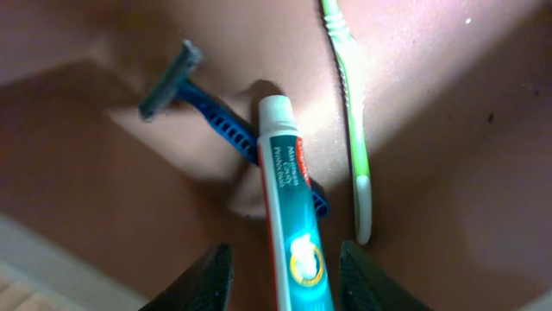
Operator: What distance separates point (x=269, y=135) from the camera, in centimeters? A rough figure will do. Write numbers in words.
Robot: thirteen centimetres
Operator: Pick the nearer of point (x=142, y=146) and point (x=216, y=15).
Robot: point (x=216, y=15)
Operator: does the camera sit more than 8 centimetres from point (x=304, y=271)
Robot: yes
Operator: 27 centimetres — is point (x=420, y=210) closer than that to the camera?
Robot: yes
Operator: What's the camera depth reading for point (x=132, y=288), in centimeters? A rough figure will do. Write numbers in words.
Robot: nine centimetres
Operator: what depth is point (x=34, y=132) at
Measure in centimeters. A rough figure will do. Write numbers in words.
Robot: eleven centimetres
